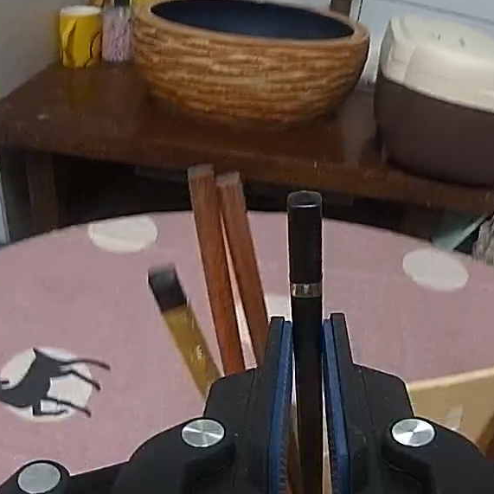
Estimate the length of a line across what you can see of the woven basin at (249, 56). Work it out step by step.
Physical size: about 34.5 cm
Edges: (131, 46), (359, 77)
Size in the image = sqrt((359 - 131)^2 + (77 - 46)^2) = 230 px
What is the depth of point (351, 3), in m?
0.995
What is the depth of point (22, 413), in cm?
30.2
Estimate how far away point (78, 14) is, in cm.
88.3
